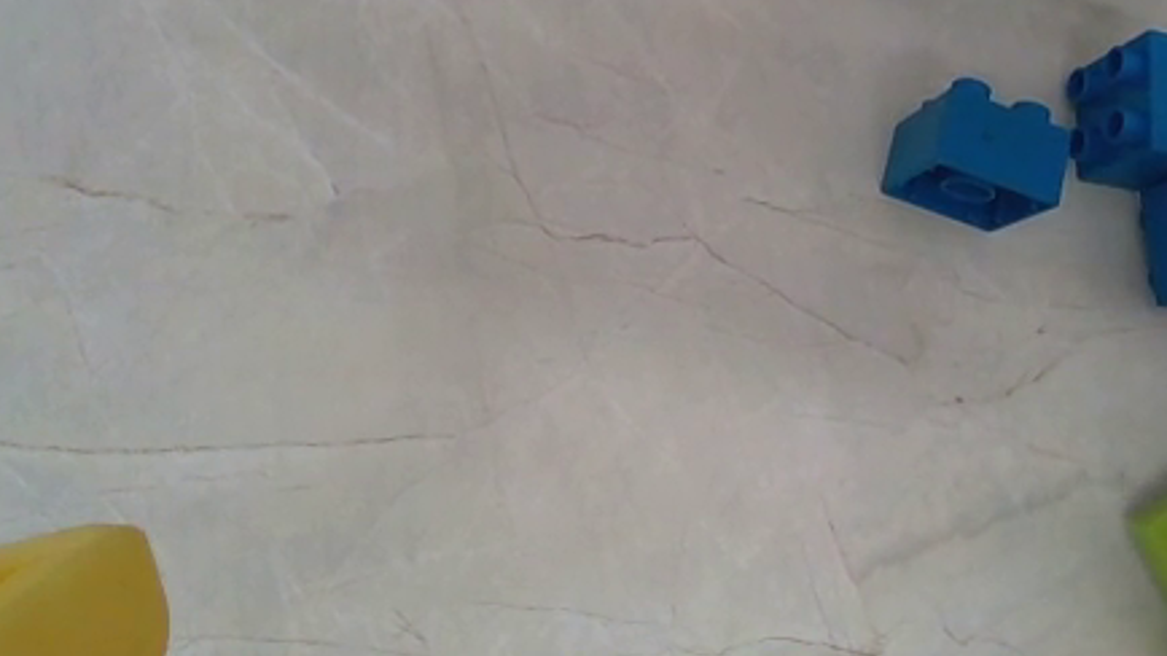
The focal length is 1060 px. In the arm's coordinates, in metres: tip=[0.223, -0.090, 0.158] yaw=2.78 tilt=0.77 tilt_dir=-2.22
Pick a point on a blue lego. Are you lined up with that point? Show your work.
Blue lego: at (1144, 98)
Where the gripper would land if lowered straight down: (505, 526)
Error right in the image ≈ 0.146 m
Error up in the image ≈ 0.097 m
Image right, in the arm's axes = (cos(yaw), sin(yaw)) = (cos(2.78), sin(2.78)) = (-0.935, 0.354)
Image up, in the arm's axes = (-sin(yaw), cos(yaw)) = (-0.354, -0.935)
Move = error right × image right + error up × image up = 0.146 × (-0.935, 0.354) + 0.097 × (-0.354, -0.935) = (-0.171, -0.039) m
Target = tip + move = (0.223, -0.090) + (-0.171, -0.039) = (0.052, -0.129) m
Length of the move = √((-0.171)² + (-0.039)²) = 0.175 m
Lined up (within 0.02 m)? 0.175 ≥ 0.02, so no
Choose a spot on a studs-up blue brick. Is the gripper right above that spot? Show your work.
Studs-up blue brick: at (977, 162)
Where the gripper would land if lowered straight down: (505, 526)
Error right in the image ≈ 0.098 m
Error up in the image ≈ 0.077 m
Image right, in the arm's axes = (cos(yaw), sin(yaw)) = (cos(2.78), sin(2.78)) = (-0.935, 0.354)
Image up, in the arm's axes = (-sin(yaw), cos(yaw)) = (-0.354, -0.935)
Move = error right × image right + error up × image up = 0.098 × (-0.935, 0.354) + 0.077 × (-0.354, -0.935) = (-0.119, -0.037) m
Target = tip + move = (0.223, -0.090) + (-0.119, -0.037) = (0.104, -0.127) m
Length of the move = √((-0.119)² + (-0.037)²) = 0.125 m
Lined up (within 0.02 m)? 0.125 ≥ 0.02, so no
